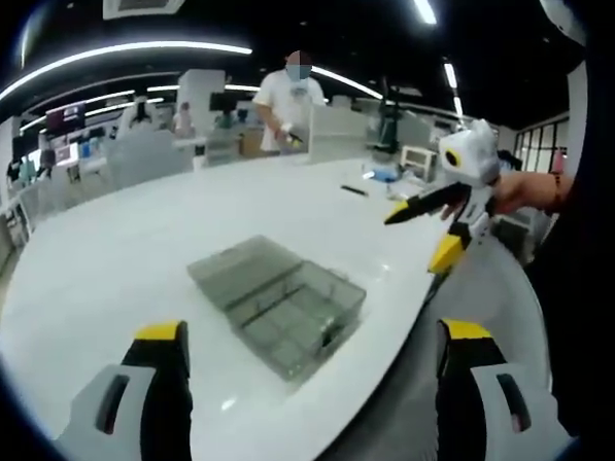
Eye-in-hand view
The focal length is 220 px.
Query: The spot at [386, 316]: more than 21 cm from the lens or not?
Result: Yes.
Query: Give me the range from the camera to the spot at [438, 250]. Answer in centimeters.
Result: Somewhere near 19.6 cm.
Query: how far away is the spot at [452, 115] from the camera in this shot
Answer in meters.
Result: I'd say 3.851 m.
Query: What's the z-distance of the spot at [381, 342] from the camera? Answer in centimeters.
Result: Approximately 26.7 cm.
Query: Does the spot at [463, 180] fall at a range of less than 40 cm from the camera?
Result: Yes.
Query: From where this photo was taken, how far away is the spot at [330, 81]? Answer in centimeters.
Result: It's roughly 417.7 cm from the lens.
